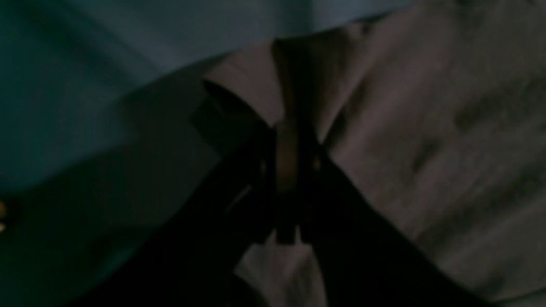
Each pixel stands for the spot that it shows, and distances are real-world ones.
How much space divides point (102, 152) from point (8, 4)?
6.8 cm

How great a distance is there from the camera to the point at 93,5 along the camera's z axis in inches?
4.72

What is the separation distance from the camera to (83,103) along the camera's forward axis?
132 millimetres

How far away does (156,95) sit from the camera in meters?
0.132

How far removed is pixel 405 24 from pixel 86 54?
13.9 cm

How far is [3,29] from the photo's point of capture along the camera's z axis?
121 millimetres

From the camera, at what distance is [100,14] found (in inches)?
4.77

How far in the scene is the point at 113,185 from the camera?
0.145m

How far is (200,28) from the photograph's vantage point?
0.124 meters

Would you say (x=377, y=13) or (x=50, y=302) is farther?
(x=50, y=302)

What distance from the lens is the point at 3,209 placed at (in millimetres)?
139

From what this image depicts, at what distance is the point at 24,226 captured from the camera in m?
0.149

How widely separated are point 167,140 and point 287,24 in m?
0.077

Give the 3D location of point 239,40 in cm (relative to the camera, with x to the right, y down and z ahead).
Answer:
(-1.4, -4.9, 12.6)

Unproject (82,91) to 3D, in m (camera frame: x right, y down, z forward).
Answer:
(-0.085, -0.027, 0.130)

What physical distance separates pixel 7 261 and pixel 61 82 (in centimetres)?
10.8

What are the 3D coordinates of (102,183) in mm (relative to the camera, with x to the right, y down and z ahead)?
(-85, 15, 144)

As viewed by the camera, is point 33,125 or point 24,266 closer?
point 33,125

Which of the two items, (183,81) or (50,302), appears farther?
(50,302)

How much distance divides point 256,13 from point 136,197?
0.351 feet

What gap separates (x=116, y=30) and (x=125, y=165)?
0.061 meters
